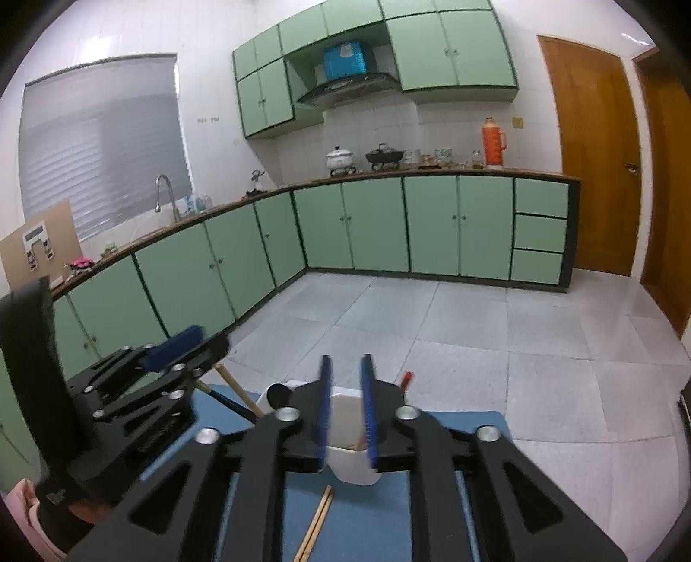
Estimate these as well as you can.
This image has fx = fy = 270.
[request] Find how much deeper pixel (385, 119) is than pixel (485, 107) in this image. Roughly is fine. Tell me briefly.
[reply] Pixel (385, 119) is 0.4 m farther back.
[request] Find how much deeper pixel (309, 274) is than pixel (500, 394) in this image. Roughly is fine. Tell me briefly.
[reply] Pixel (309, 274) is 1.4 m farther back.
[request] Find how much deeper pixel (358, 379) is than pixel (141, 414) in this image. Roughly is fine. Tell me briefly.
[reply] Pixel (358, 379) is 1.0 m farther back.
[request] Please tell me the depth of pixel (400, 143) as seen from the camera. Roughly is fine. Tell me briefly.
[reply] The camera is 1.9 m from pixel (400, 143).
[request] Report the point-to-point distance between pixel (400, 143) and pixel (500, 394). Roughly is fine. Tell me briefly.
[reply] About 2.0 m apart.
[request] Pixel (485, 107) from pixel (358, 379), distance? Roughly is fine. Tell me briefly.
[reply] 2.1 m or so.
